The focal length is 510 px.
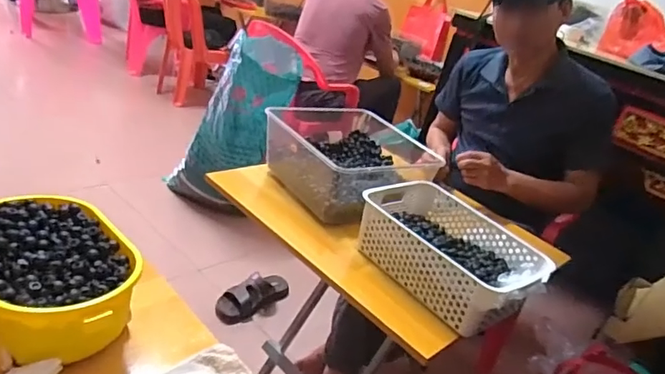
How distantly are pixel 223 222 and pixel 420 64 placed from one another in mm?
1330

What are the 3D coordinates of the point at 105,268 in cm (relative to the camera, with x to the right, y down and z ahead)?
(-27.0, 9.7, 60.4)

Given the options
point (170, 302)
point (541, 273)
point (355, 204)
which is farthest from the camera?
point (355, 204)

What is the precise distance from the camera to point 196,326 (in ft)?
2.23

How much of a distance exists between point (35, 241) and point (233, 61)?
1.12 m

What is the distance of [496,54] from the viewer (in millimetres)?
1325

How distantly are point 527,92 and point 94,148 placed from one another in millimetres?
1711

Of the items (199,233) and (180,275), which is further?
(199,233)

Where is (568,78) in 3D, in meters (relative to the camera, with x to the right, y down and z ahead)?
(0.612, -0.281, 1.314)

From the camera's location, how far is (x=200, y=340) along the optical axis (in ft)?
2.18

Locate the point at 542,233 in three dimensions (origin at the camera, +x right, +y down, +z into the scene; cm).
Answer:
(56.8, 12.7, 137.0)

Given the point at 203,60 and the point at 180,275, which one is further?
the point at 203,60

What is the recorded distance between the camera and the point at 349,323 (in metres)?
1.22

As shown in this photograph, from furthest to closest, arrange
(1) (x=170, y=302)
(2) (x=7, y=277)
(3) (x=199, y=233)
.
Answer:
1. (3) (x=199, y=233)
2. (1) (x=170, y=302)
3. (2) (x=7, y=277)

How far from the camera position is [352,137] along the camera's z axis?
125.4 cm

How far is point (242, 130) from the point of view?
66.65 inches

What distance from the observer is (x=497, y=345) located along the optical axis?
1.21m

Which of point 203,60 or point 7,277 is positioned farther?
point 203,60

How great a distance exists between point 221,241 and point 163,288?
102.8 centimetres

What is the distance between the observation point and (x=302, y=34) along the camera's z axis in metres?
2.10

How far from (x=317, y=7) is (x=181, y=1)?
0.88 metres

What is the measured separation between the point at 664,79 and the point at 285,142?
1.20 meters

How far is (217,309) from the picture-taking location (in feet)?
4.67
